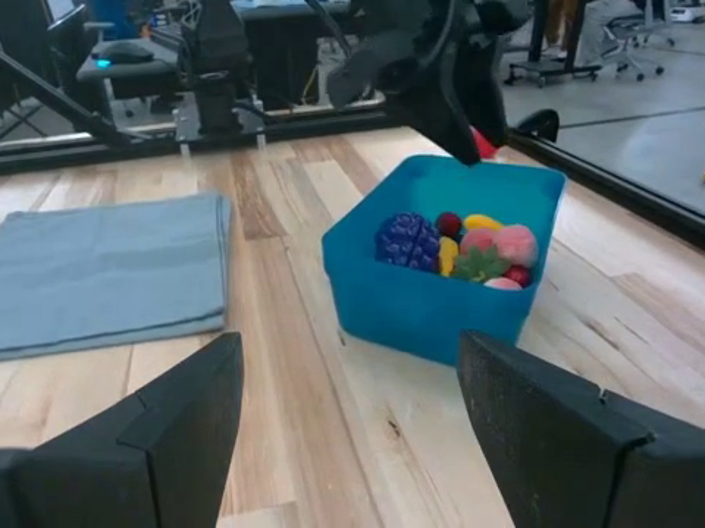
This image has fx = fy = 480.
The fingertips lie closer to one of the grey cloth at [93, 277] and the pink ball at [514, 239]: the pink ball.
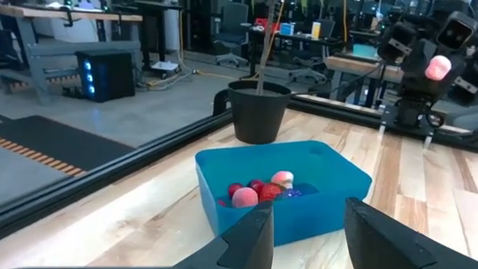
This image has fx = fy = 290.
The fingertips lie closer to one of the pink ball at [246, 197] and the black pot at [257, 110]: the pink ball.
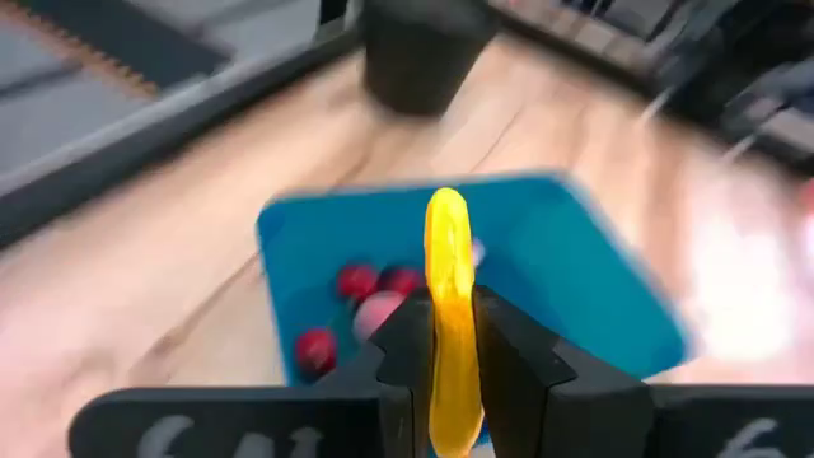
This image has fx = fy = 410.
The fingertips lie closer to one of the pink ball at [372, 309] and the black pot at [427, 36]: the pink ball.
